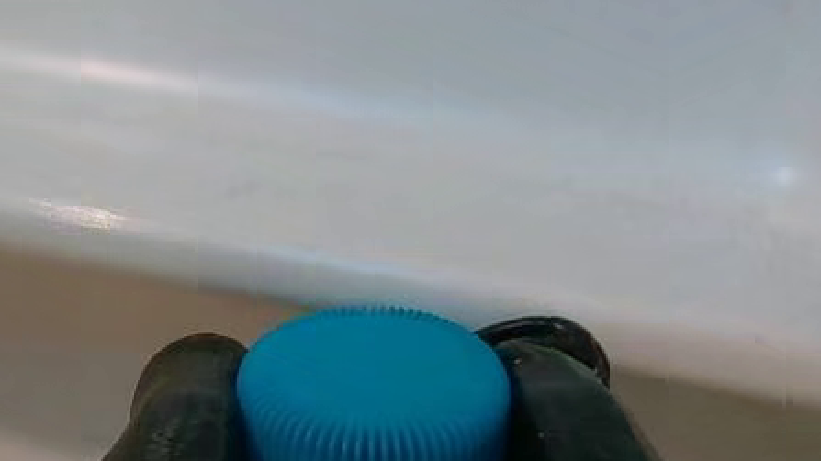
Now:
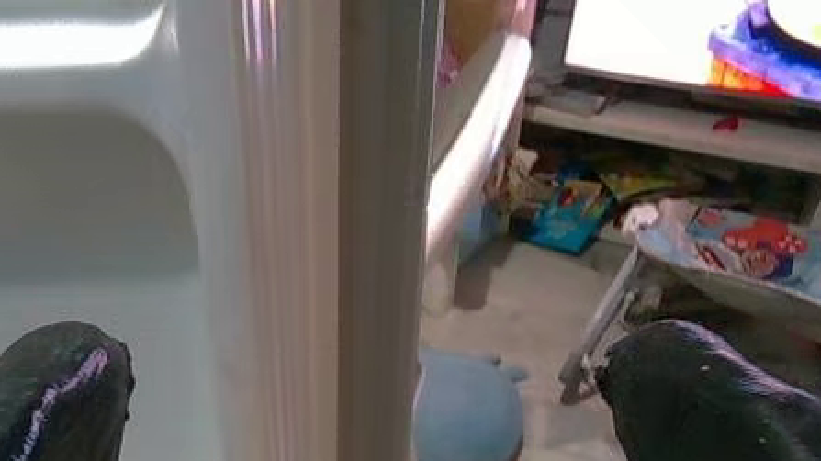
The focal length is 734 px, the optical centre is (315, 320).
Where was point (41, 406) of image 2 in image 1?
on the gripper
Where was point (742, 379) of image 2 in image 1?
on the gripper
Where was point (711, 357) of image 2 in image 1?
on the gripper
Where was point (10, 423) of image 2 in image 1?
on the gripper
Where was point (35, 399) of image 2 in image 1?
on the gripper
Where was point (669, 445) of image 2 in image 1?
on the gripper
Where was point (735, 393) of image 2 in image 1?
on the gripper
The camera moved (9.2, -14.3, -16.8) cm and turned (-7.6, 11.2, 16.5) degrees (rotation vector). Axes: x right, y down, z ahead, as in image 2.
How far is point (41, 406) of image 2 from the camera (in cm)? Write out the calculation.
Same point in image 1: it moves with the camera, so can't triangulate
Depth ≈ 7.4 cm
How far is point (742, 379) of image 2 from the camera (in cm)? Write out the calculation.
Same point in image 1: it moves with the camera, so can't triangulate
Depth ≈ 7.9 cm
